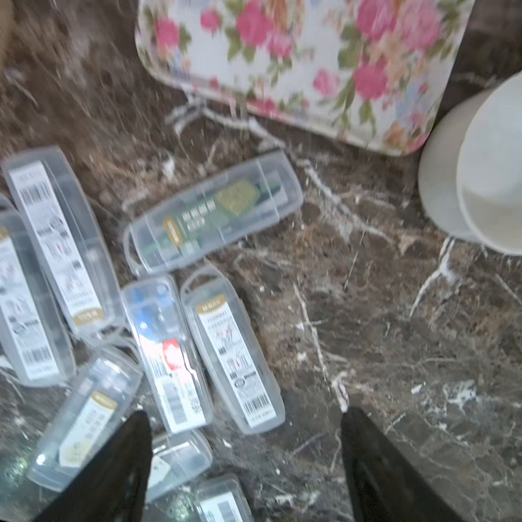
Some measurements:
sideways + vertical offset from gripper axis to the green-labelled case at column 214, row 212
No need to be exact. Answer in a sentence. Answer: To line the gripper up with the green-labelled case at column 214, row 212 in its own frame, it should move 25mm to the left and 21mm up.
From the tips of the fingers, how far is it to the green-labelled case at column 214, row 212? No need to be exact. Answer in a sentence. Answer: From the fingertips, the distance to the green-labelled case at column 214, row 212 comes to 147mm.
